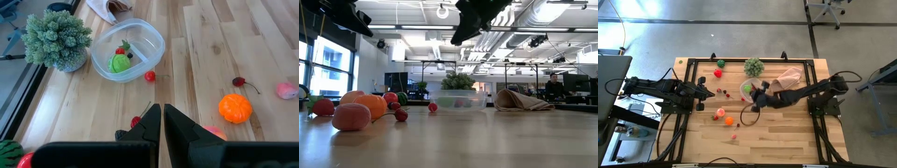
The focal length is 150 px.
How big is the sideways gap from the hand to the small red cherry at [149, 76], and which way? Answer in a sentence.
The horizontal offset in the image from the tool tip to the small red cherry at [149, 76] is 1.3 cm to the left.
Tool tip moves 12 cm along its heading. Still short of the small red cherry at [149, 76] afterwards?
Yes
